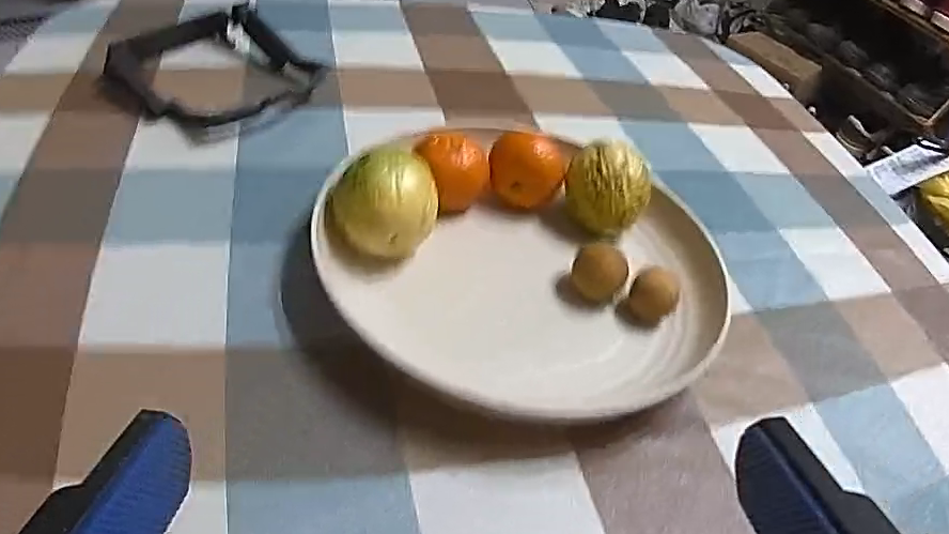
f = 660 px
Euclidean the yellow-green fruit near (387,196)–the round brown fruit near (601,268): 4.0 in
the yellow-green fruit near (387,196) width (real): 1.9 in
